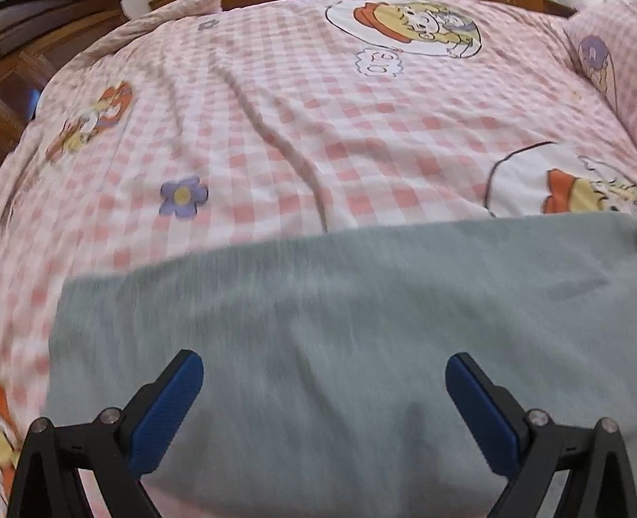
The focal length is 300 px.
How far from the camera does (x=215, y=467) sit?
115 millimetres

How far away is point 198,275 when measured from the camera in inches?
7.40

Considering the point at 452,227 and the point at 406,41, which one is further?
the point at 406,41

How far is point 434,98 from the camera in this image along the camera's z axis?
30.1 cm

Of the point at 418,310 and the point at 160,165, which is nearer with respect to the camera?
the point at 418,310

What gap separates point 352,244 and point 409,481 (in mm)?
146

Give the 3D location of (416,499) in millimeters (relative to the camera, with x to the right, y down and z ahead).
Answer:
(46, 112, 98)

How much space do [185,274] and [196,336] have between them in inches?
1.93

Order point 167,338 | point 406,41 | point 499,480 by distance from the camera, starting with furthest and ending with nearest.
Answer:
point 406,41 > point 167,338 > point 499,480

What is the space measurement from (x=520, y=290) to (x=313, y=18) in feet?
1.981

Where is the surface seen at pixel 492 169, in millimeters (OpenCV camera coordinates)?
(158, -83, 225)

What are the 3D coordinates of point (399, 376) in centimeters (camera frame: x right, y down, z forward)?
(4.2, 6.1, 14.0)

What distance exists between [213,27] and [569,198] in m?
0.725

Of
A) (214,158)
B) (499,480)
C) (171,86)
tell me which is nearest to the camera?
(499,480)

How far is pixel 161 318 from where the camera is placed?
171 millimetres

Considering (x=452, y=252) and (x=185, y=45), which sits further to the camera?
(x=185, y=45)

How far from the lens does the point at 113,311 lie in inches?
6.91

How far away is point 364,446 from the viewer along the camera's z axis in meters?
0.117

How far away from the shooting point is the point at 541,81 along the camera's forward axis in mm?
364

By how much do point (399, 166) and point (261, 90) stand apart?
0.703 feet

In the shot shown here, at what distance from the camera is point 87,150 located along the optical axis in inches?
11.90

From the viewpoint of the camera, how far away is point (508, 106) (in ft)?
0.970

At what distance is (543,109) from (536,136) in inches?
5.19
